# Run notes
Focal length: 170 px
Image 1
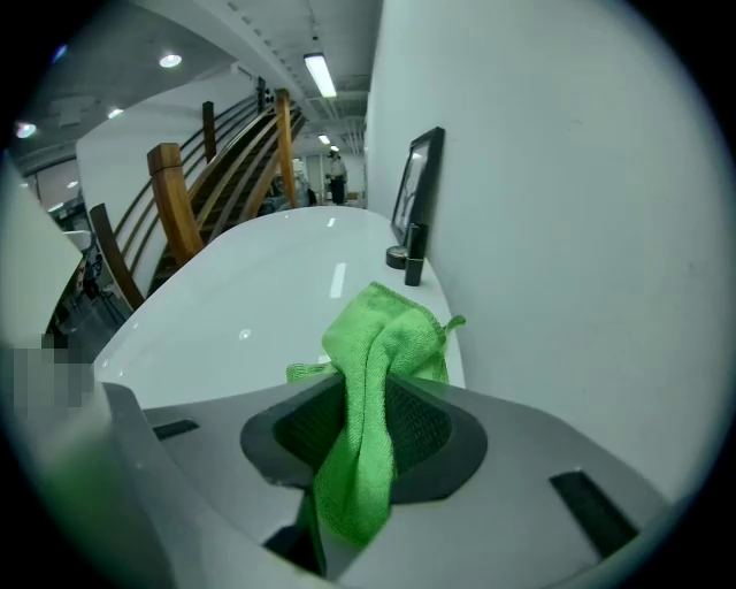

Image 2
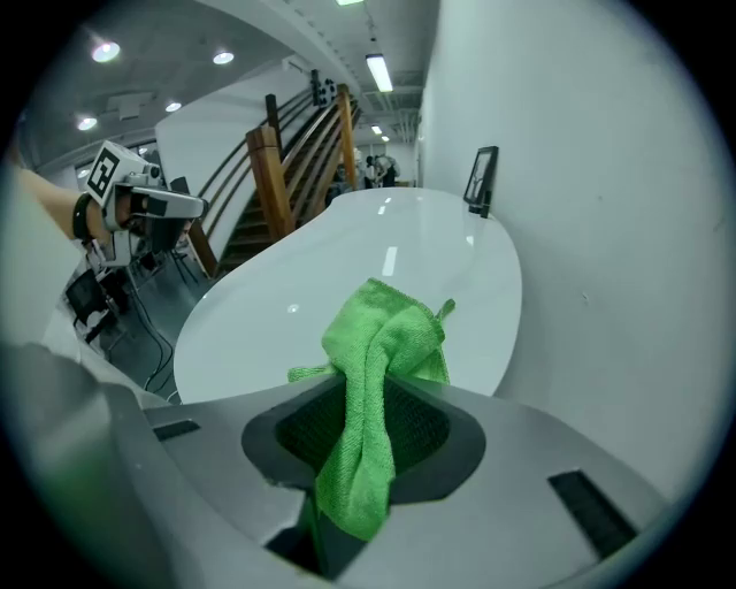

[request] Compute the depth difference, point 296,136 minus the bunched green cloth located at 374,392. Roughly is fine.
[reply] 250 cm
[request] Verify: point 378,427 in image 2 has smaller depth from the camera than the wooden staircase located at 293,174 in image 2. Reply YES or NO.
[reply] YES
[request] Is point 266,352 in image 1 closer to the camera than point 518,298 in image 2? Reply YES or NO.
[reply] YES
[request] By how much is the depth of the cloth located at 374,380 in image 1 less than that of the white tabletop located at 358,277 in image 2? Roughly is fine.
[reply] 12 cm
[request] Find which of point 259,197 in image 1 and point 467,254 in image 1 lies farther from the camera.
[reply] Point 259,197 in image 1
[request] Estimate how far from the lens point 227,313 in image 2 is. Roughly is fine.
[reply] 20 cm
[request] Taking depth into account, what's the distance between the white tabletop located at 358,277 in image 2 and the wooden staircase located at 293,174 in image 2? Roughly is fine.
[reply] 175 cm
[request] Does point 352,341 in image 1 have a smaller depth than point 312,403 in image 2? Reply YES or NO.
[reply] NO
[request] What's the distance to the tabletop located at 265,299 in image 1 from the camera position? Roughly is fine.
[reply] 19 cm
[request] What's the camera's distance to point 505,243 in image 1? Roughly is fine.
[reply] 11 cm
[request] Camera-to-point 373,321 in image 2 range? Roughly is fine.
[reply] 12 cm
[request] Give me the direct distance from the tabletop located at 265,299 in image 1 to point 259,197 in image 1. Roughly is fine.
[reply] 217 cm
